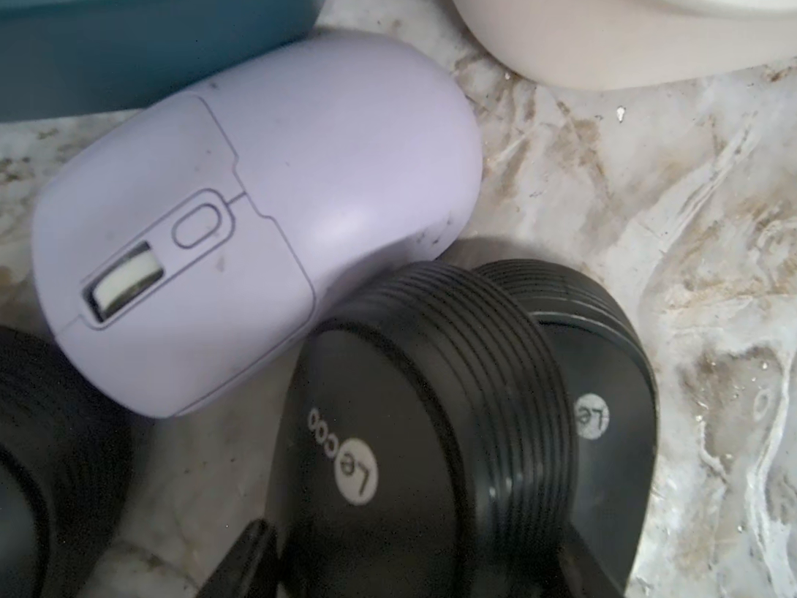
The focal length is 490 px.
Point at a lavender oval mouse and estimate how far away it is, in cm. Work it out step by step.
Location: (299, 176)
Opposite edges: (55, 333), (452, 80)
Span in pixels = √((452 − 55)² + (333 − 80)²) = 471 px
Actual span ≈ 10.2 cm
Distance = focal length × actual span / span in pixels = 490 × 10.2 / 471 = 10.6 cm
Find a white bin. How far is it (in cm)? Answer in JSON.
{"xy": [597, 12], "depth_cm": 9.6}
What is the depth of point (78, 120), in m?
0.126
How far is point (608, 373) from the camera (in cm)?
10.9
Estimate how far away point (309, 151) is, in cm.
9.8
